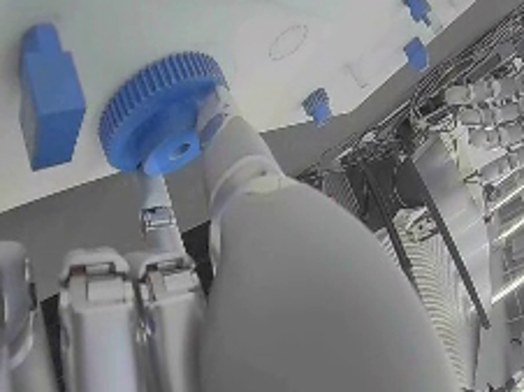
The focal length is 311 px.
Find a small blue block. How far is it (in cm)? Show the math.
Position in the image: (47, 91)
Opposite edges: (48, 23), (55, 165)
Apparent size = √((55 − 48)² + (165 − 23)²) = 142 px
Real size ≈ 3.1 cm
Depth = focal length × real size / apparent size = 311 × 3.1 / 142 = 6.8 cm
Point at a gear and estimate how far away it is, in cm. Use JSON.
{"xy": [158, 114], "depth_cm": 12.0}
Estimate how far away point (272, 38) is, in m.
0.142
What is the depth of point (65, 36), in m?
0.076
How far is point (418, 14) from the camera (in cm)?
16.7
